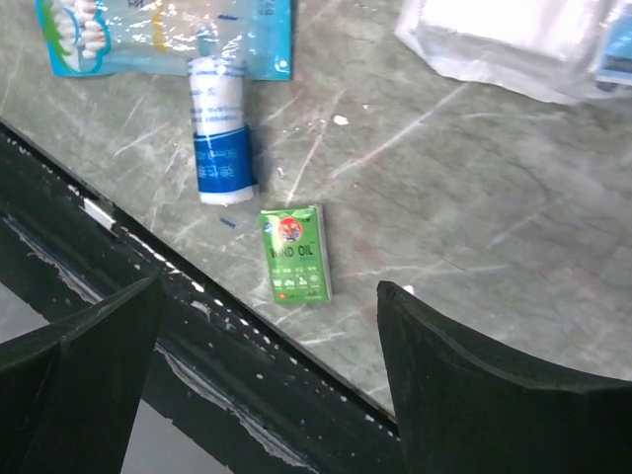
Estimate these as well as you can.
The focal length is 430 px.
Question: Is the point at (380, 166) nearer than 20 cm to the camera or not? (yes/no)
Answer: no

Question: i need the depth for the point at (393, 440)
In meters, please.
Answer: 0.28 m

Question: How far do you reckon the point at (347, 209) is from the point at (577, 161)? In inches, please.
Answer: 5 in

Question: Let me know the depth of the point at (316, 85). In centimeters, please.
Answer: 24 cm

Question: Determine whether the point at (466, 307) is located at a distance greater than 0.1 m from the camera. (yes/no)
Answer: yes

